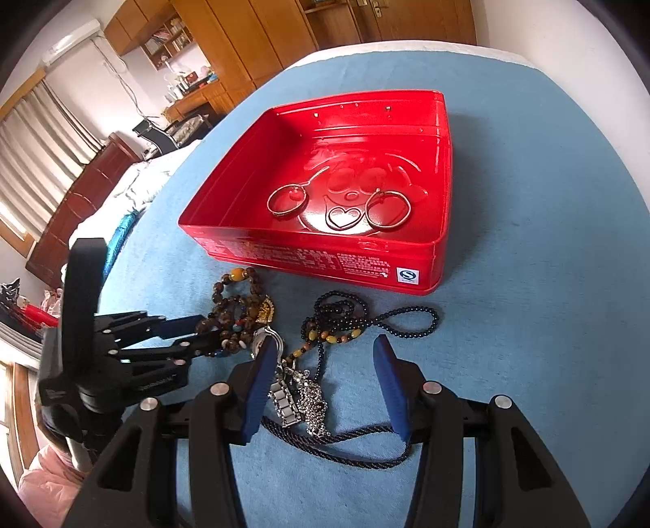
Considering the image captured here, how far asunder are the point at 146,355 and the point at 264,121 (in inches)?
12.78

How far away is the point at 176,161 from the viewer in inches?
54.51

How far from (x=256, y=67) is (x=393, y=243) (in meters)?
2.49

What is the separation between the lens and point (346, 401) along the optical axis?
15.9 centimetres

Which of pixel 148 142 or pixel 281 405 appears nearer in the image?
pixel 281 405

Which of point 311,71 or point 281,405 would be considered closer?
point 281,405

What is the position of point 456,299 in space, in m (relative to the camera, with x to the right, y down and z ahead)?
(0.098, 0.016, 0.169)

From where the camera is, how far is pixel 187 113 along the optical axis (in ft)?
7.11

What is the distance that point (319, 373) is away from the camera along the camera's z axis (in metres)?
0.17

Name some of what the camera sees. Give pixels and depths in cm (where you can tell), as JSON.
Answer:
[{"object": "dark cord", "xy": [369, 464]}, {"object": "black bead necklace", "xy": [366, 321]}, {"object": "silver pendant", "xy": [313, 409], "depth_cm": 15.8}, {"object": "silver watch band", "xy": [285, 401]}]

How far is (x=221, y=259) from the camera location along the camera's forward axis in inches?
10.35

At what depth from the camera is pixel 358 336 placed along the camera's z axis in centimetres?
18.0

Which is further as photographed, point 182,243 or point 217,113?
point 217,113

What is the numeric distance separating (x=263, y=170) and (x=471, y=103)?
14.30 inches

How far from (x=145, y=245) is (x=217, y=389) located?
42.0 centimetres

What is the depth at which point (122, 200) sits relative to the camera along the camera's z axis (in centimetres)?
104.1

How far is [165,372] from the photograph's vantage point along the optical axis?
0.13m

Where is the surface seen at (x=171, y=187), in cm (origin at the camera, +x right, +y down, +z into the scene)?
(-33.8, -19.8, 44.6)
